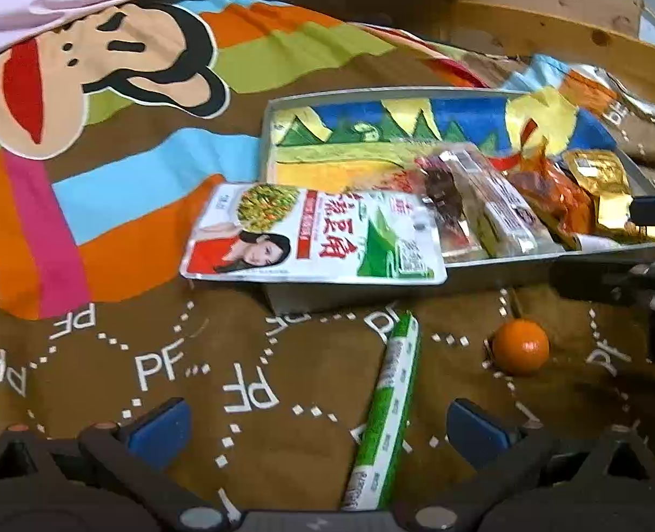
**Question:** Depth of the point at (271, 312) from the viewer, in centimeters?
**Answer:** Around 24.9 centimeters.

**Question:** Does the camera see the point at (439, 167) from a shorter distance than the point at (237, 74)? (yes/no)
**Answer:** Yes.

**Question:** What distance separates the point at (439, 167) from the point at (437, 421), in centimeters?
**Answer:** Around 19.1 centimeters.

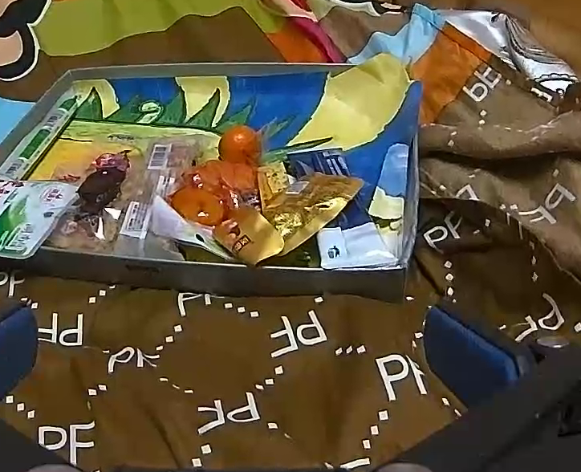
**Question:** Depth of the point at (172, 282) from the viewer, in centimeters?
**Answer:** Around 37.8 centimeters.

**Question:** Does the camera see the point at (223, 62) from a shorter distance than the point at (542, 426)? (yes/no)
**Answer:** No.

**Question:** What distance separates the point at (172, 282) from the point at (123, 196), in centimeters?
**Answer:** Around 8.7 centimeters.

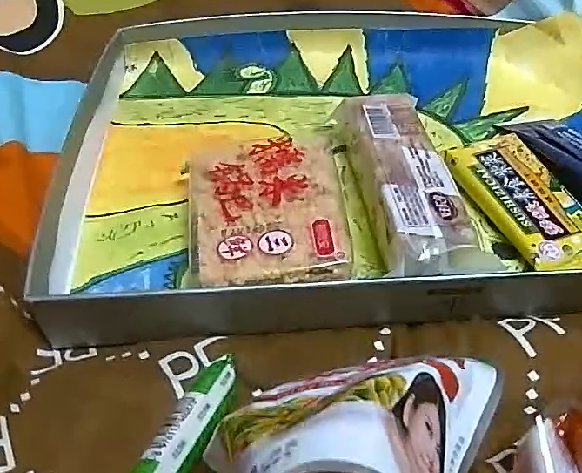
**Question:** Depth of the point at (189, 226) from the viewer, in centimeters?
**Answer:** Around 30.4 centimeters.

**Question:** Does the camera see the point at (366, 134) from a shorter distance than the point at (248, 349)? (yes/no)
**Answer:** No.

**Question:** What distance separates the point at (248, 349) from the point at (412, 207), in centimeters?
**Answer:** Around 9.8 centimeters.

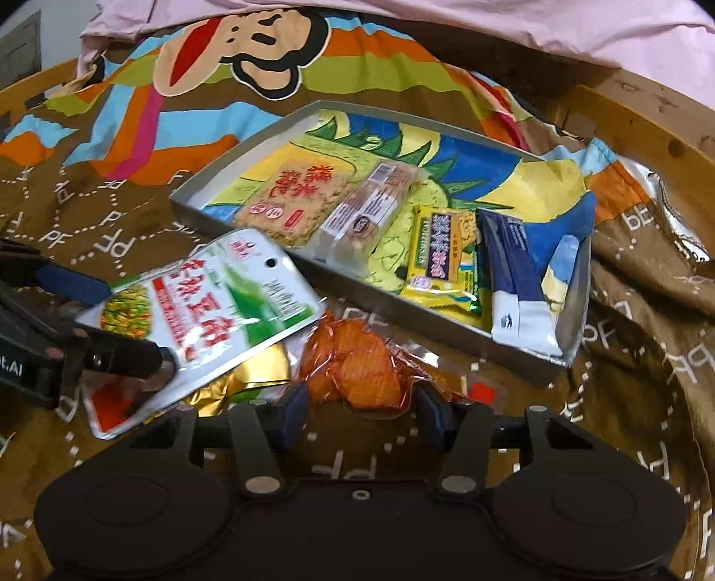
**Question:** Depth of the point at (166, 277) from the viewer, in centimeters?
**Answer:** Around 18.9 centimeters.

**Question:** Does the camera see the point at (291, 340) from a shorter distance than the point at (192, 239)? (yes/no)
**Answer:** Yes.

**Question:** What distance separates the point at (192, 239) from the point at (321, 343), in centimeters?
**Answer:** Around 19.1 centimeters.

